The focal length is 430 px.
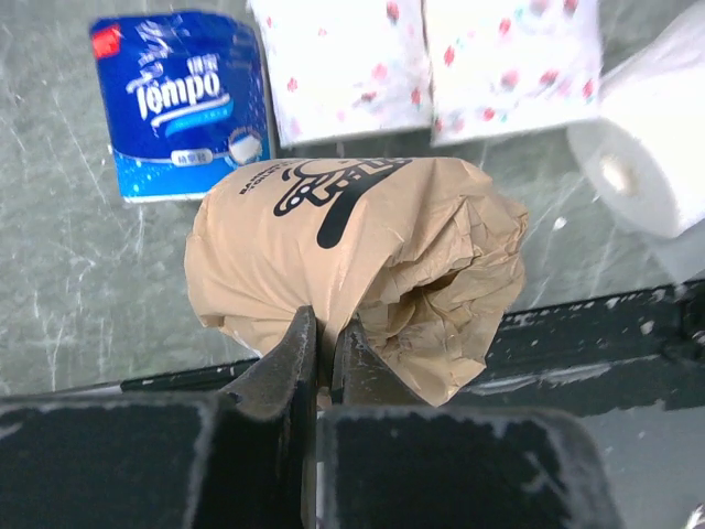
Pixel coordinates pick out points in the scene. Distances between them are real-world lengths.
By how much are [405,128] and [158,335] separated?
300 millimetres

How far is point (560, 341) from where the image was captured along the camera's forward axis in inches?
15.44

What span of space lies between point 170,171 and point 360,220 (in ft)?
0.601

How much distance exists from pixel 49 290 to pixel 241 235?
0.342 metres

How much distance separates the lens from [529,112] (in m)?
0.245

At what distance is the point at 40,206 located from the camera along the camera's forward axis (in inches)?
14.92

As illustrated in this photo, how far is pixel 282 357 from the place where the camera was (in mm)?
99

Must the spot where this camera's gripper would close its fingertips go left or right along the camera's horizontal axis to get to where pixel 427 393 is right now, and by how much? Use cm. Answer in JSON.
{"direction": "right", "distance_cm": 2.9}

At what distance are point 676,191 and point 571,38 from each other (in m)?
0.112

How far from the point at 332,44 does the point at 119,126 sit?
14.1 centimetres

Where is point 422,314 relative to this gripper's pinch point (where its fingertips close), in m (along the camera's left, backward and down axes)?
(-0.026, -0.014, -0.001)

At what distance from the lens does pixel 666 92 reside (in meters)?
0.252

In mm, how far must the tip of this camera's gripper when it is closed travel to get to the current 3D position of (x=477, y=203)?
59

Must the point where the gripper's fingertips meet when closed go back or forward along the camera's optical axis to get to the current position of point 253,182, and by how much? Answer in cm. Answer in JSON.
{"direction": "forward", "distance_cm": 2.7}

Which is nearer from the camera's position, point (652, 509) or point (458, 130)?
point (458, 130)

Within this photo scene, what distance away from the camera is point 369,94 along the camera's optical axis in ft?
0.825

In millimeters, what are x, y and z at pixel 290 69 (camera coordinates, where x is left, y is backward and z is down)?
(36, -256, -118)

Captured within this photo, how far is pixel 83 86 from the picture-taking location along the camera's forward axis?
35.2 centimetres

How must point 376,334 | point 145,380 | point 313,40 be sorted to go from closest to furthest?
point 376,334 → point 313,40 → point 145,380

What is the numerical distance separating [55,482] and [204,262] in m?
0.146

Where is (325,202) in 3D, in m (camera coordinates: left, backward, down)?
(0.009, -0.145, -0.022)

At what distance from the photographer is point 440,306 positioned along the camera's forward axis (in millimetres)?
162

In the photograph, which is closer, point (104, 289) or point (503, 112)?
point (503, 112)

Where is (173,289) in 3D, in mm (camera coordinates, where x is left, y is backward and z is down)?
(163, -395, 20)

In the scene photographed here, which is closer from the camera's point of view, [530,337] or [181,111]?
[181,111]

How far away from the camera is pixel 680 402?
15.86 inches

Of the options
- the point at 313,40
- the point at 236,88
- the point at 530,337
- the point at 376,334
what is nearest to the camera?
the point at 376,334
